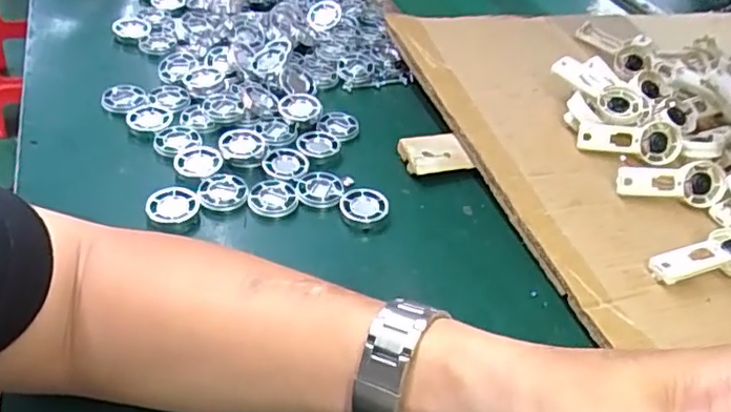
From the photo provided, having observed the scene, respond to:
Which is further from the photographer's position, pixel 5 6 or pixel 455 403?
pixel 5 6

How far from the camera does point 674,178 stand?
1.732 feet

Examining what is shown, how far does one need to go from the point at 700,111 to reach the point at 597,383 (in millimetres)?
519

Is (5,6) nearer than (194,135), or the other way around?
(194,135)

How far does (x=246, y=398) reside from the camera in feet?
0.929

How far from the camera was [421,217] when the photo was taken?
50.6 centimetres

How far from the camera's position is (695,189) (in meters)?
0.534

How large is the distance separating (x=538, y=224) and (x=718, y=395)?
11.69 inches

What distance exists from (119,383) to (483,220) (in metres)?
0.315

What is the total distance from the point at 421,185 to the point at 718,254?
0.238m

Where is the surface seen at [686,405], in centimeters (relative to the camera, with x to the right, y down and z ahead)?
(9.9, 6.1, 18.7)

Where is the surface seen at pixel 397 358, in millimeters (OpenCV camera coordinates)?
(13, 60, 237)

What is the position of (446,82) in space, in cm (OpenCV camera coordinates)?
(8.1, -12.2, 60.0)

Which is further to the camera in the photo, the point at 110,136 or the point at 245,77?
the point at 245,77

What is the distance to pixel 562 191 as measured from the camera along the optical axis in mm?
517

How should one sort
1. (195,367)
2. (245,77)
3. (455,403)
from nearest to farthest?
(455,403), (195,367), (245,77)

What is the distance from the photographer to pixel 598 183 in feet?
1.762

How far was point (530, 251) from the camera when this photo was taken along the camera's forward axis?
0.476m

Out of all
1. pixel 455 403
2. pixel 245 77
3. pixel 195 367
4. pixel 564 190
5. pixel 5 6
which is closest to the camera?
pixel 455 403

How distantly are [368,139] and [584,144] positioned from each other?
201mm

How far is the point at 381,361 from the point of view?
0.240 m

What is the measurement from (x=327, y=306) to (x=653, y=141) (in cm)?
42.7

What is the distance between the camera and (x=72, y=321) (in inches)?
11.72
